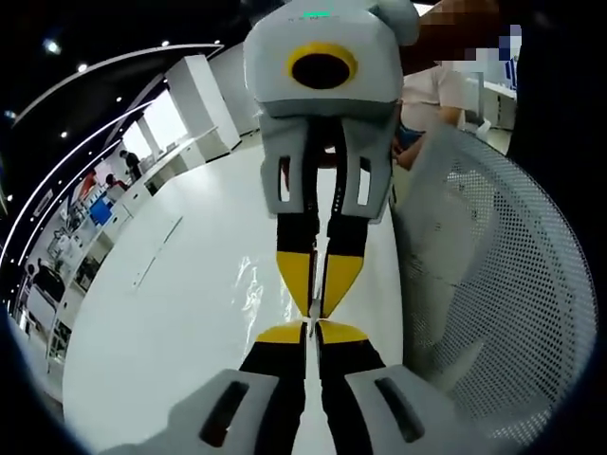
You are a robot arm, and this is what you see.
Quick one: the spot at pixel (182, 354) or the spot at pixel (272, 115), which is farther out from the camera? the spot at pixel (182, 354)
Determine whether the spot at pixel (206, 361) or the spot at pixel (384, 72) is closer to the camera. the spot at pixel (384, 72)
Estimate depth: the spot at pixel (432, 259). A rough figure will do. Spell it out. twenty-one centimetres
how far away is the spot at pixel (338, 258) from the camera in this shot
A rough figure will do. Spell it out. twelve centimetres
